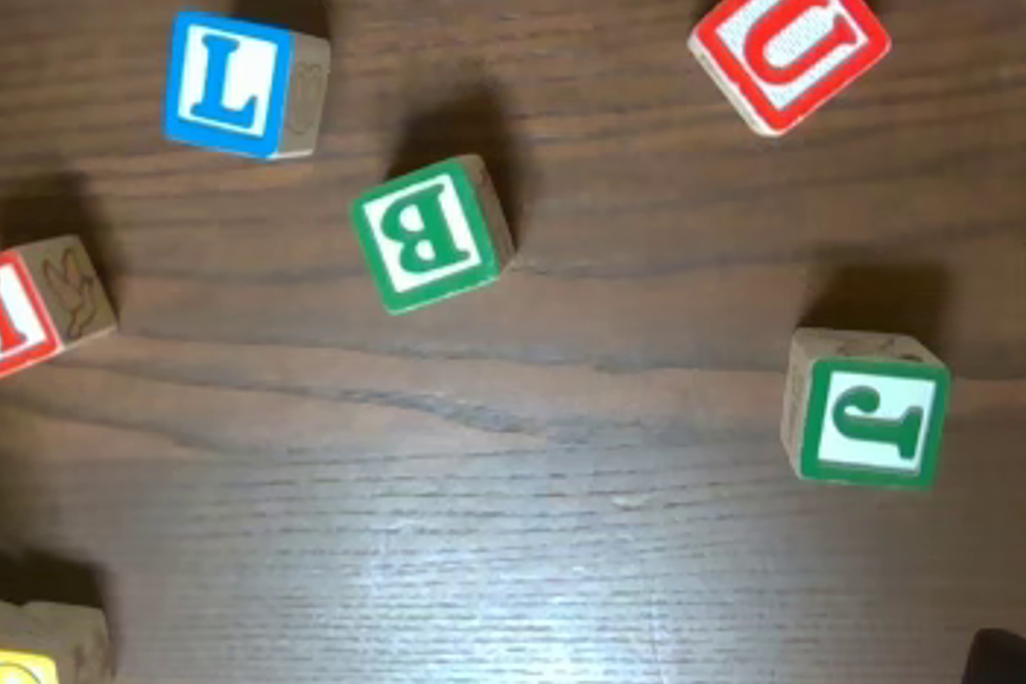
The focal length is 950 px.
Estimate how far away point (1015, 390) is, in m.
0.237
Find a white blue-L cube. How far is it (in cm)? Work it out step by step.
Position in the image: (249, 71)
Endpoints: (172, 75), (321, 102)
Span in pixels = √((321 - 172)² + (102 - 75)²) = 151 px
Physical span ≈ 3.7 cm
Distance = focal length · physical span / span in pixels = 950 · 3.7 / 151 = 23.3 cm
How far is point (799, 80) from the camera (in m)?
0.200
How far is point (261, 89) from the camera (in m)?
0.224
